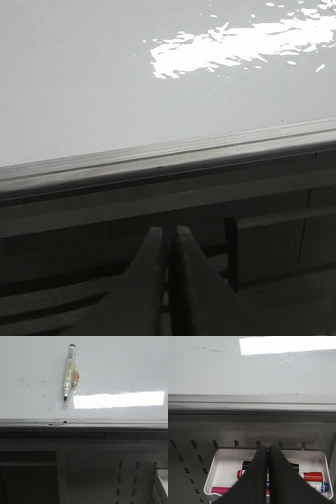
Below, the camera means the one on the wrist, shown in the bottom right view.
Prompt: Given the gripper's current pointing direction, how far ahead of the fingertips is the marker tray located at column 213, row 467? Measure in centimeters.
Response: Approximately 17.4 cm

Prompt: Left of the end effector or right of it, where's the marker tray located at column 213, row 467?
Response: Left

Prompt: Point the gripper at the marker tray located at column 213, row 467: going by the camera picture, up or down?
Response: Down

